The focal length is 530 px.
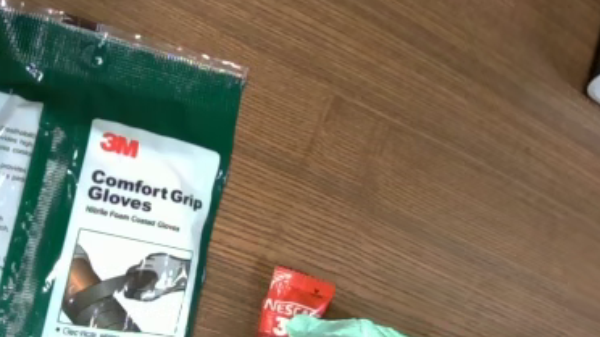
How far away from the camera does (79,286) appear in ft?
0.67

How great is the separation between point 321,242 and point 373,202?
0.04m

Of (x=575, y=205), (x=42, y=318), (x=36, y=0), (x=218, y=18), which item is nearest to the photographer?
(x=42, y=318)

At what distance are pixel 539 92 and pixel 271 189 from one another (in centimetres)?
18.9

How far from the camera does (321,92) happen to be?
0.906ft

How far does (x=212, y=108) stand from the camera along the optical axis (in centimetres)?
24.8

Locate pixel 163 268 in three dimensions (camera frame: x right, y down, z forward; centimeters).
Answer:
(-5.9, 4.3, 22.1)

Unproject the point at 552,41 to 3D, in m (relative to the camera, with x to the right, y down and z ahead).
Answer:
(0.159, -0.080, 0.347)

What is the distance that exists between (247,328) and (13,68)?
0.510ft

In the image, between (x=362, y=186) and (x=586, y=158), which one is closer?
(x=362, y=186)

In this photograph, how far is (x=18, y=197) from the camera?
0.653 ft

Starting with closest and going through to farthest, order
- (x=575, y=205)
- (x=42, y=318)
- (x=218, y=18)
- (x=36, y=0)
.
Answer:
1. (x=42, y=318)
2. (x=36, y=0)
3. (x=218, y=18)
4. (x=575, y=205)

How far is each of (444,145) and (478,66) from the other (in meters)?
0.06

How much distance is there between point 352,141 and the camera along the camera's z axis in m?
0.28

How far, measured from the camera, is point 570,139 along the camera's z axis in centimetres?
34.6

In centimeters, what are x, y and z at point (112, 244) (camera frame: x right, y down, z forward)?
(-7.8, 3.1, 21.1)

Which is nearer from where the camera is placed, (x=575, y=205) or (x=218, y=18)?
(x=218, y=18)

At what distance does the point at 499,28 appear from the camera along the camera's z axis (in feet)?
1.08

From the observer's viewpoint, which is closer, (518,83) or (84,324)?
(84,324)

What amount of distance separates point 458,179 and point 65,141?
0.21 meters

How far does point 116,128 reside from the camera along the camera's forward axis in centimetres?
21.9

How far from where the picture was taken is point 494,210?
316mm

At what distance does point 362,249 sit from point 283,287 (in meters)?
0.05
